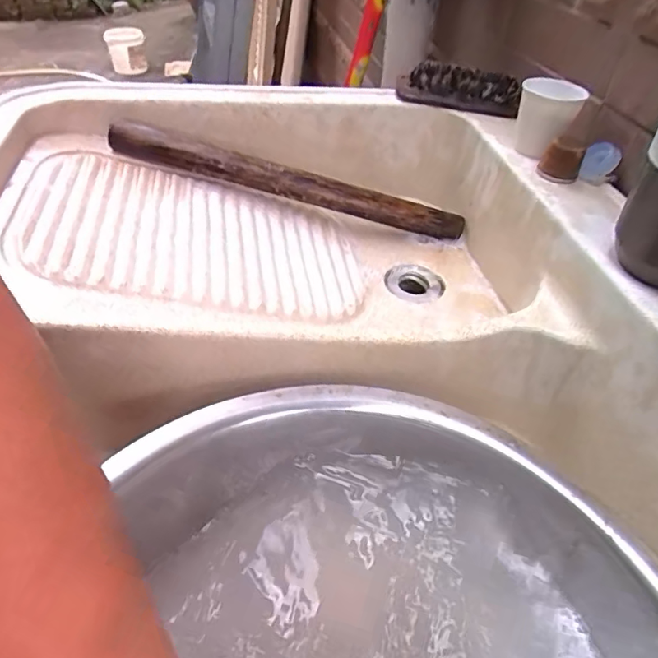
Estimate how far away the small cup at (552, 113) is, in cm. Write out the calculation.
Edges: (538, 77), (538, 160)
Actual size parallel to the image plane ≈ 8.3 cm
Apparent size = 160 - 77 = 83 px
Focal length ≈ 520 px
Distance from the camera = focal length × actual size / apparent size = 520 × 8.3 / 83 = 52.0 cm
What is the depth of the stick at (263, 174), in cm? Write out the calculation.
Edges: (108, 134), (464, 228)
Actual size parallel to the image plane ≈ 41.7 cm
Apparent size = √((464 - 108)² + (228 - 134)²) = 368 px
Distance from the camera = focal length × actual size / apparent size = 520 × 41.7 / 368 = 58.9 cm
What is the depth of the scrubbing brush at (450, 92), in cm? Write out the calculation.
Edges: (400, 77), (521, 98)
Actual size parallel to the image plane ≈ 14.4 cm
Apparent size = √((521 - 400)² + (98 - 77)²) = 123 px
Distance from the camera = focal length × actual size / apparent size = 520 × 14.4 / 123 = 60.9 cm
